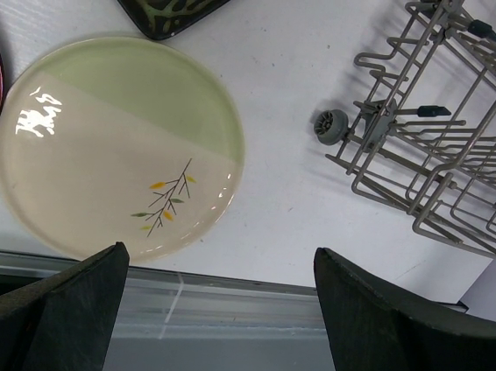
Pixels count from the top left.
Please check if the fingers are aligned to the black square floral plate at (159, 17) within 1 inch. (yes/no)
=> no
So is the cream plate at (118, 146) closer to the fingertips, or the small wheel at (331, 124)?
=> cream plate
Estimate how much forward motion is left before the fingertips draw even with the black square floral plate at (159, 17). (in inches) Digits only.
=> 7.1
